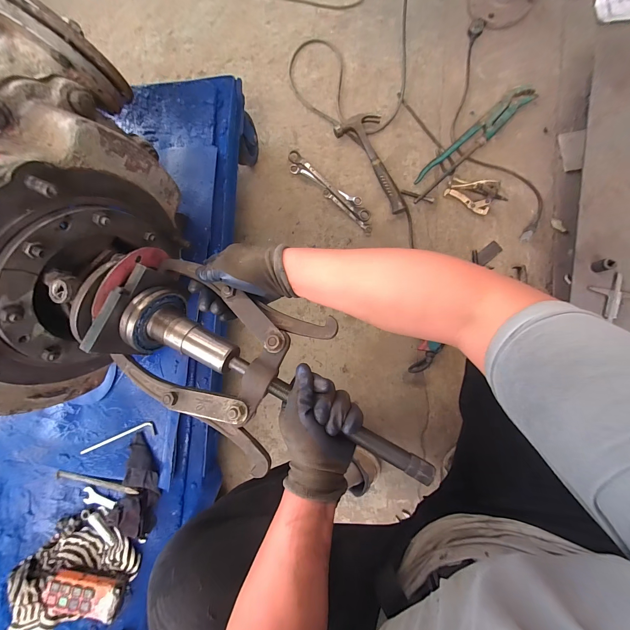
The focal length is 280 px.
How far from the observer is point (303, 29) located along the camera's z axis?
0.908 metres

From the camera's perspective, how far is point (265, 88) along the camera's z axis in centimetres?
92.1

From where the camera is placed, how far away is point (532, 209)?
0.757 meters

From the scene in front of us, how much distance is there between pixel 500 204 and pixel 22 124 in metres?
0.963

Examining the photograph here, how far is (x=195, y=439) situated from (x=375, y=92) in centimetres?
109.4

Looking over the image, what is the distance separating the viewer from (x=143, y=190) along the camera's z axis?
0.446m

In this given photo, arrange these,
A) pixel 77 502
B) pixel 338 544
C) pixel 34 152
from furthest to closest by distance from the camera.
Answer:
pixel 77 502
pixel 338 544
pixel 34 152

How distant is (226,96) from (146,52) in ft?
2.132

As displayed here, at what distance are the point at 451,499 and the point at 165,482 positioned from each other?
58.0 cm

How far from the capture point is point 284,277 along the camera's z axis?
14.52 inches

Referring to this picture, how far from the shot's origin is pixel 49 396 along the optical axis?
17.33 inches

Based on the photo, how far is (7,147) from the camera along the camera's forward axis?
1.020 feet

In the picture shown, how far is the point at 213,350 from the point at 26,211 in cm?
26.4

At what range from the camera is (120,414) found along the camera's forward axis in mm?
660

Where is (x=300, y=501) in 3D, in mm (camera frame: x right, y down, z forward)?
(-16, 211, 312)

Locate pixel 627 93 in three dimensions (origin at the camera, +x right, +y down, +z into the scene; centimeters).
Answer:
(70.4, -49.8, 64.5)

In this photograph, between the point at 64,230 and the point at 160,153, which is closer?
the point at 64,230

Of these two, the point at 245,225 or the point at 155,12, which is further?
the point at 155,12

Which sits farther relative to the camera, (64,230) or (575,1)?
(575,1)

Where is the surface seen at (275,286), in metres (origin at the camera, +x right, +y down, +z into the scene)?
(-0.055, -0.039, 0.381)

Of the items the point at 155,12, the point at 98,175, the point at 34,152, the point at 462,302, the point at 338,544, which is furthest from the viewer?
the point at 155,12

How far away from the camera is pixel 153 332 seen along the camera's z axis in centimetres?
38.6

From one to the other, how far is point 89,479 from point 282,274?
0.717 m
